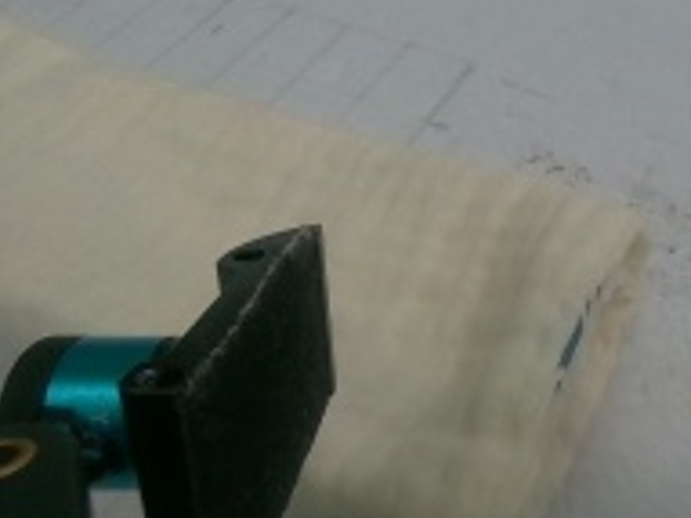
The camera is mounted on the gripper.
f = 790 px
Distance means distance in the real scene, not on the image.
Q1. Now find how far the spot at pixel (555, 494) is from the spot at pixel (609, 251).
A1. 4.8 centimeters

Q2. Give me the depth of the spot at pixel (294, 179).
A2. 18.0 centimeters

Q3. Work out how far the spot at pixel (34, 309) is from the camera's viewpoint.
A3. 16.0 centimeters

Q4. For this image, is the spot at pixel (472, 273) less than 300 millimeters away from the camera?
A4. Yes

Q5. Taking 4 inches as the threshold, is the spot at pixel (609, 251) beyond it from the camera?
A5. Yes

